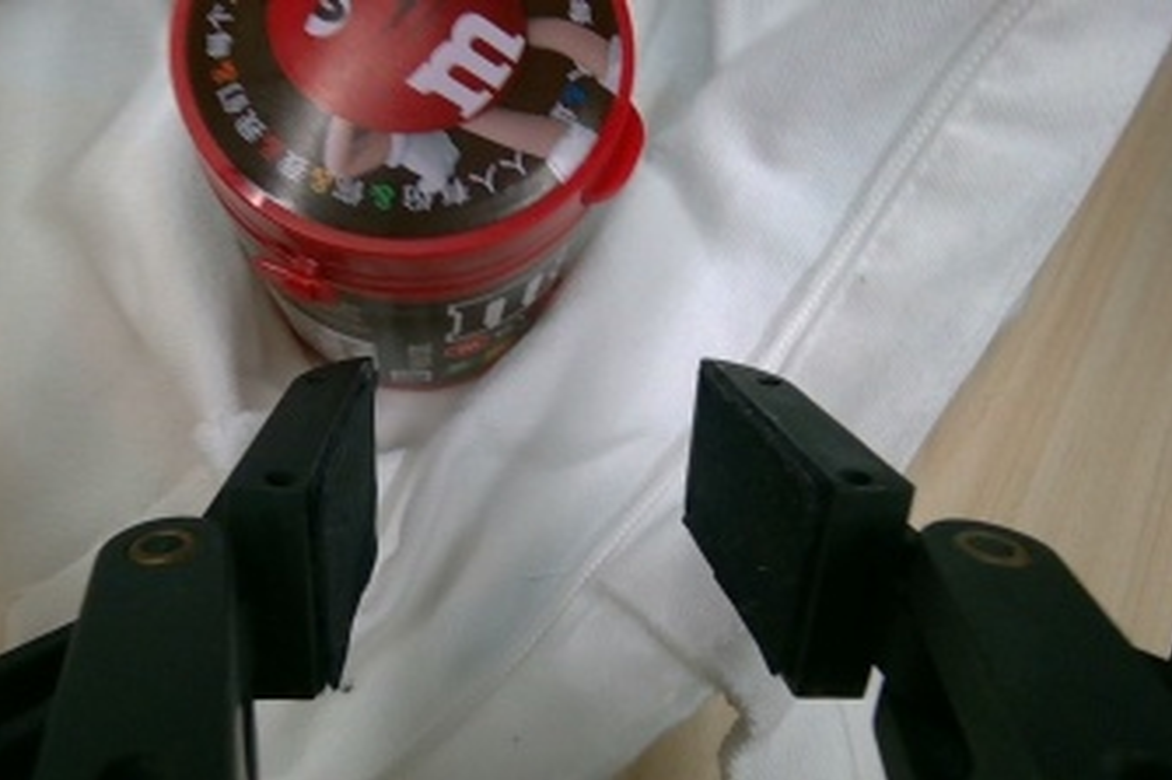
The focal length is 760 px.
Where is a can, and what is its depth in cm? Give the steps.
Position in the image: (418, 131)
Edge pixels: (218, 194), (613, 194)
Size in pixels = 613 − 218 = 395 px
True size ≈ 5.4 cm
Depth = focal length × true size / size in pixels = 760 × 5.4 / 395 = 10.4 cm
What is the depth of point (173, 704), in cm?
5.3
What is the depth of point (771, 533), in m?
0.084
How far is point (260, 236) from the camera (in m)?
0.103
